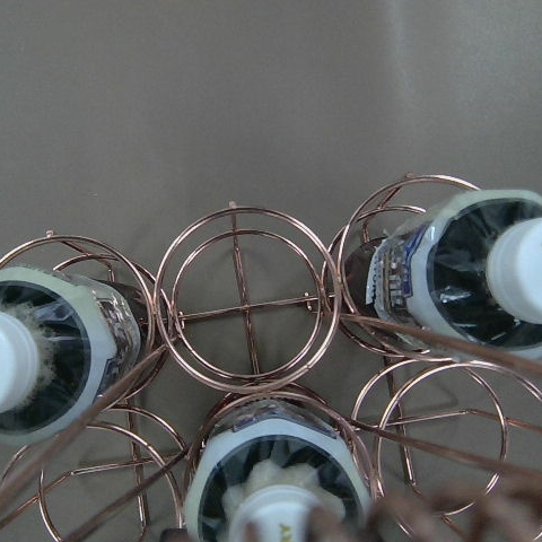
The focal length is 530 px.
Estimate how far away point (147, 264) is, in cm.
36.1
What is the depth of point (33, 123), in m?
0.373
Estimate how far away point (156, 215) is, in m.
0.364
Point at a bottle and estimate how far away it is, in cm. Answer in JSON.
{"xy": [27, 343], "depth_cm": 14.7}
